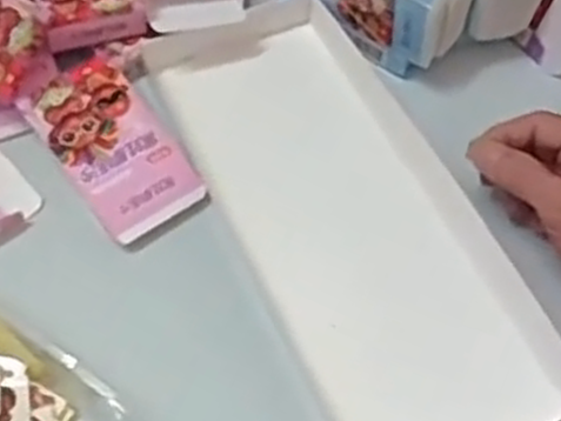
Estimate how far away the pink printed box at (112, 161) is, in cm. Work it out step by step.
Edges: (59, 72), (168, 223)
Physical size ≈ 11.5 cm
Size in the image = √((168 − 59)² + (223 − 72)²) = 186 px
Focal length ≈ 930 px
Distance = focal length × physical size / size in the image = 930 × 11.5 / 186 = 57.5 cm
